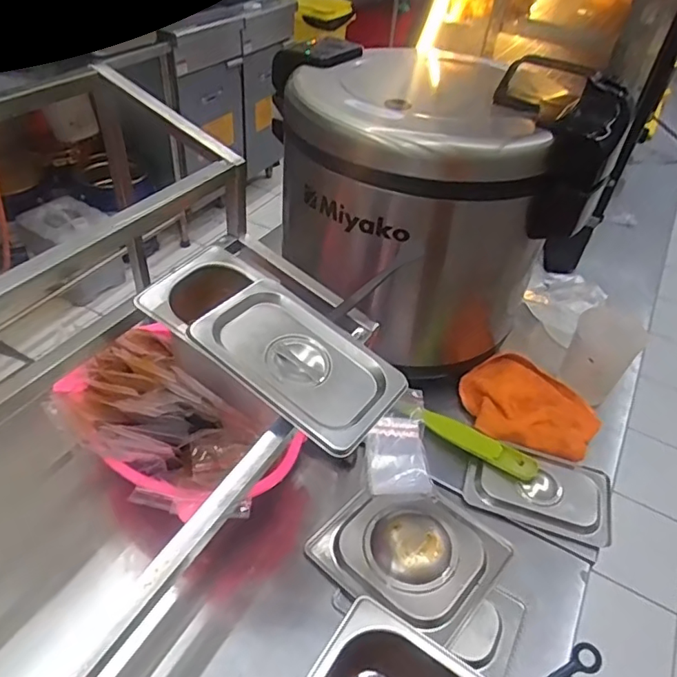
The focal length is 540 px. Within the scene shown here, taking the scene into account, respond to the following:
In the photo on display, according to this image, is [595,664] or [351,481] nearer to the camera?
[595,664]

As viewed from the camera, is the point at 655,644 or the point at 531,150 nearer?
the point at 531,150

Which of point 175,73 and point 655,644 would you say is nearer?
point 655,644

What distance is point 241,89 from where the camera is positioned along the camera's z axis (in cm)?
228.2

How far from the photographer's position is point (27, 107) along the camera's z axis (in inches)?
78.12

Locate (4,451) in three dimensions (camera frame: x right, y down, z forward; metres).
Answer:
(-0.395, 0.134, 0.643)

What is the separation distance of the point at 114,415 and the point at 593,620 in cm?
140.5

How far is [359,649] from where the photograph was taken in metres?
0.456

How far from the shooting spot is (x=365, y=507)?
2.094 feet

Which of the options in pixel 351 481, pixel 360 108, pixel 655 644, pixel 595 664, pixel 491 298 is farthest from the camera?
pixel 655 644

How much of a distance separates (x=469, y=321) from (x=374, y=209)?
214 mm

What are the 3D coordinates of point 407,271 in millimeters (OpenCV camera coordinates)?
(89, -87, 708)

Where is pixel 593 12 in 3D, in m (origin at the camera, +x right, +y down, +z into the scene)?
(0.512, -0.652, 1.088)

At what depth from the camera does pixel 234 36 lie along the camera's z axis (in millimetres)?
2147

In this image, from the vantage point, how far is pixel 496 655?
0.536 meters

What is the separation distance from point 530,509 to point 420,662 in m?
0.266

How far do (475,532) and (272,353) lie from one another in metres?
0.330

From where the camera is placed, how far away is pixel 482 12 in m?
0.891

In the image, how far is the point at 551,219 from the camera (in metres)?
0.911

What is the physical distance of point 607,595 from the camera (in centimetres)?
142.2

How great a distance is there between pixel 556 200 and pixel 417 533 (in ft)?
1.857

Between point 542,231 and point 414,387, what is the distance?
421 millimetres

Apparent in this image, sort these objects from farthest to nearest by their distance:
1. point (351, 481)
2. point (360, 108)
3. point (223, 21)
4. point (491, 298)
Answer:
point (223, 21) > point (491, 298) > point (351, 481) > point (360, 108)
